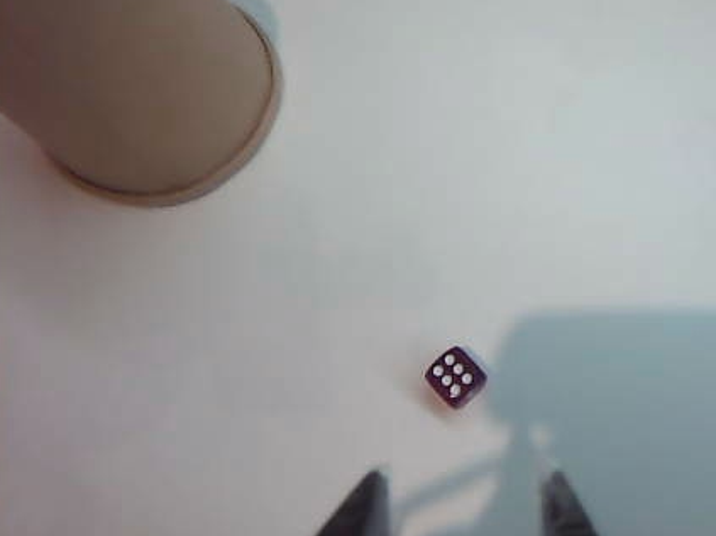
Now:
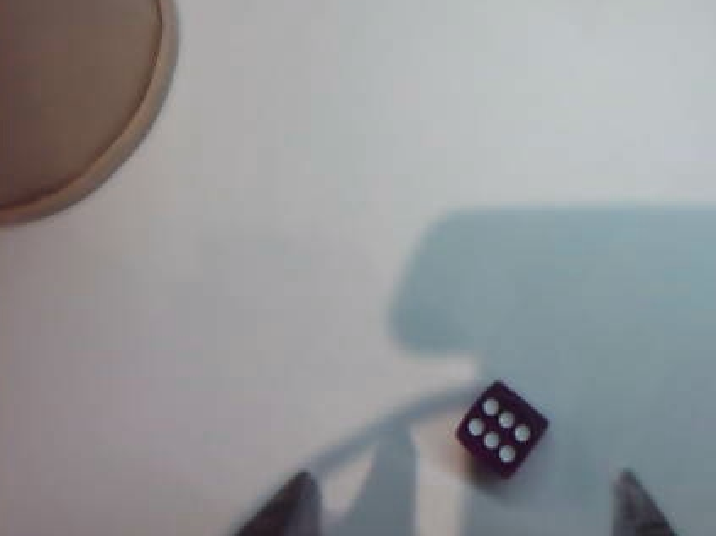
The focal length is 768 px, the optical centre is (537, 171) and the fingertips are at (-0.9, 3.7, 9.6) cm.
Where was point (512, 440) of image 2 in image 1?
[459, 382]
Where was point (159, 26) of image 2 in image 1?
[271, 87]
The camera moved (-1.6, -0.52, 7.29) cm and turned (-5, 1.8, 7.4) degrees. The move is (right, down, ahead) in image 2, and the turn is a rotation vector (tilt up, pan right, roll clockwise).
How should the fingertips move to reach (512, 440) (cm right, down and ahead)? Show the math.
Match in image 1: (459, 382)
Lens distortion: small
Without the rotation = (459, 382) rotated by (5, -1.8, -7.4) degrees = (460, 322)
Parallax in y = 322 - 440 = -118 px
Pixels from centre = 322 - 171 = 151 px
Depth = (focal length · move down - pixels from centre · move ahead) / parallax = (768 · (-0.52) - 151 · 7.29) / (-118) = (-399.36 - 1100.79) / (-118) = -1500.15 / (-118) = 12.7 cm
Right of the camera = (x - centre x) · depth / focal length = (512 - 537) · 12.7 / 768 = -0.4 cm
Down from the camera = (y - centre y) · depth / focal length = (440 - 171) · 12.7 / 768 = 4.4 cm
Offset = (right, down, depth) - fingertips = (-0.4, 4.4, 12.7) - (-0.9, 3.7, 9.6) = (0.5, 0.7, 3.1) cm
Is that point where the fingertips would close? no
